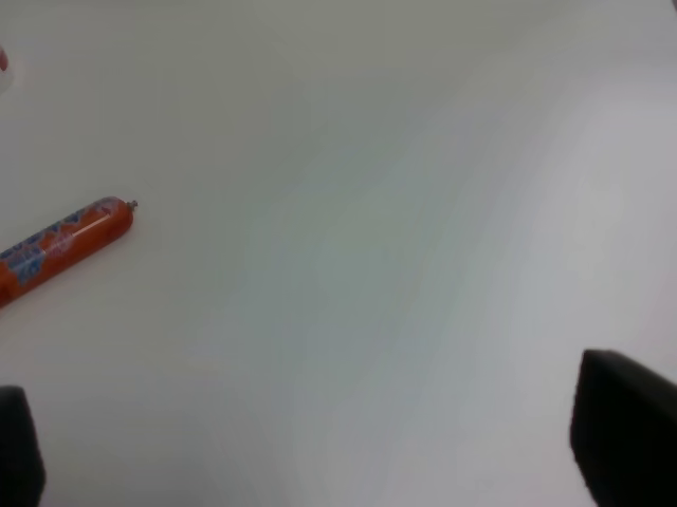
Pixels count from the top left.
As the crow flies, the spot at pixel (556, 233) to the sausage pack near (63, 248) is 339 mm.
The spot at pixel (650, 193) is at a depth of 487 mm.
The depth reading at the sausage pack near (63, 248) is 431 mm.
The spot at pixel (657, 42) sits 584 mm from the camera.
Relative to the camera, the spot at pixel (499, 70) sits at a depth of 562 mm.
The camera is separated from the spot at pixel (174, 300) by 433 mm.
